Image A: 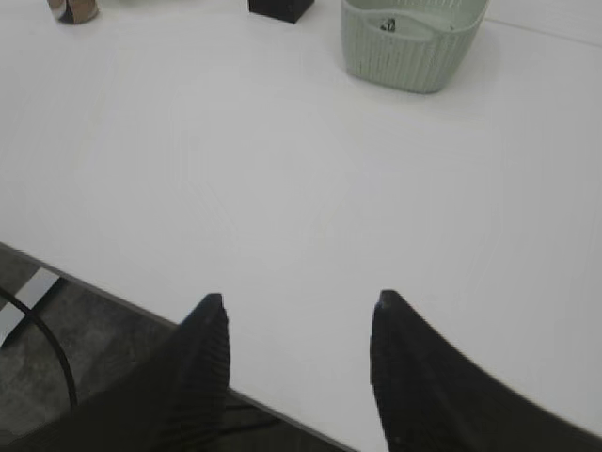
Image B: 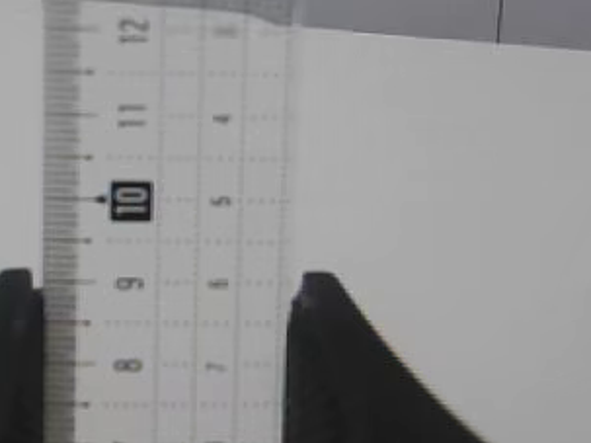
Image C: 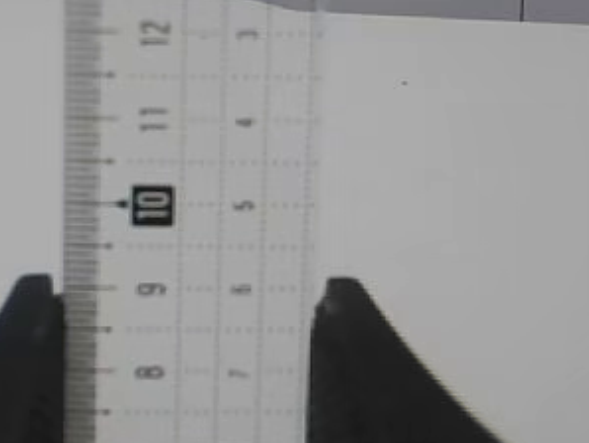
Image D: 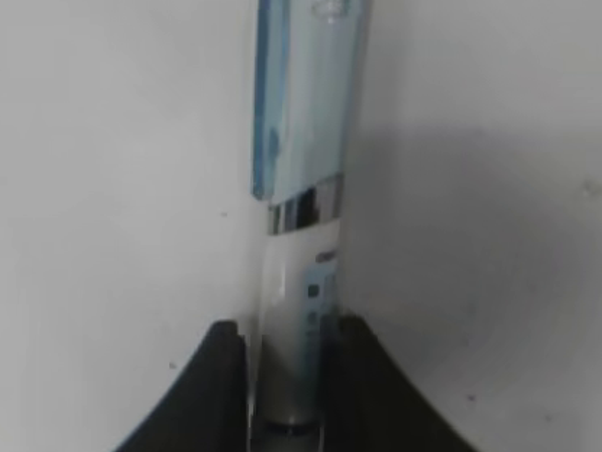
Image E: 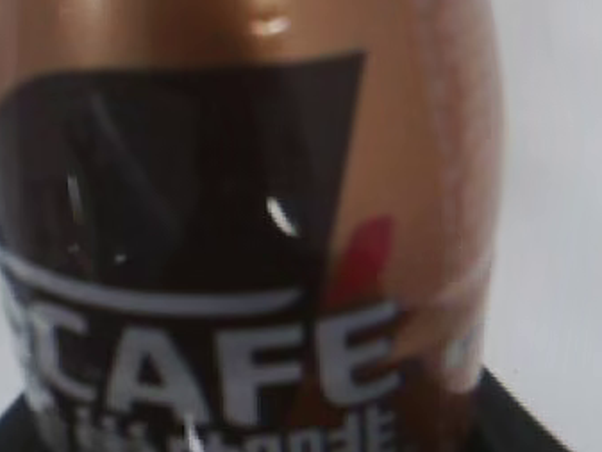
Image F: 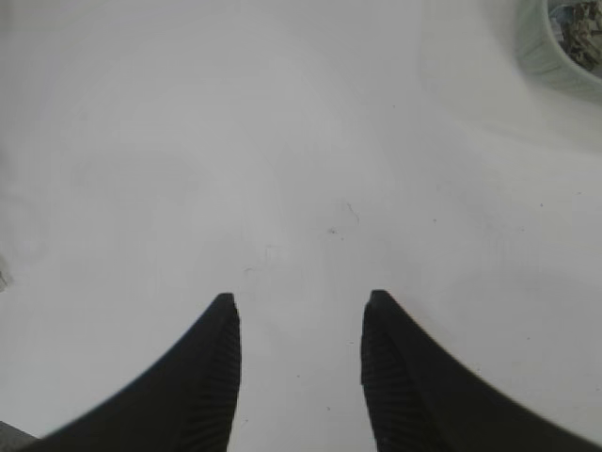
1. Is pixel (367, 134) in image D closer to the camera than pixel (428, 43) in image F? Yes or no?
Yes.
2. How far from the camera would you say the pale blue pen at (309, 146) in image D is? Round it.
10 cm.
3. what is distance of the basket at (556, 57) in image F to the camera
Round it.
18 cm.
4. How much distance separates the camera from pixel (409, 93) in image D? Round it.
11 cm.
